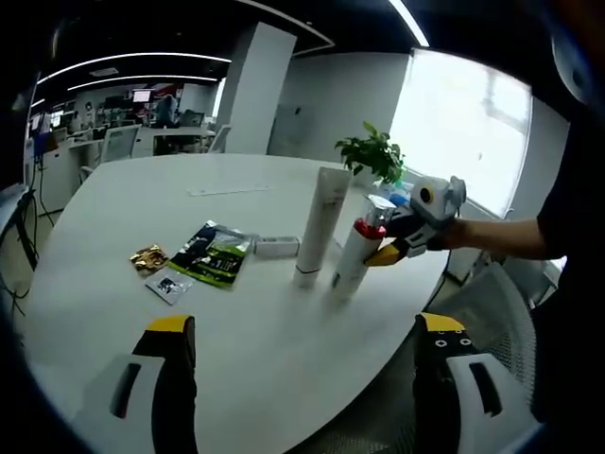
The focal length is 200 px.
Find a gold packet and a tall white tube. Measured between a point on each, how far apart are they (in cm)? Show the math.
Gold packet: pixel (149, 259), depth ~ 25.5 cm
Tall white tube: pixel (331, 189), depth ~ 24.0 cm
Difference in the image plane ~ 30.6 cm
Depth difference = 25.5 - 24.0 = 1.5 cm
Total distance = sqrt(difference in the image plane**2 + depth difference**2) = sqrt(30.6**2 + 1.5**2) = 30.6 cm
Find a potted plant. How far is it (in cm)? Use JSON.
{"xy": [372, 158], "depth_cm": 95.3}
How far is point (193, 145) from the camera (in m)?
2.628
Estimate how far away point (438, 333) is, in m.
0.075
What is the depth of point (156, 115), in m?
2.668
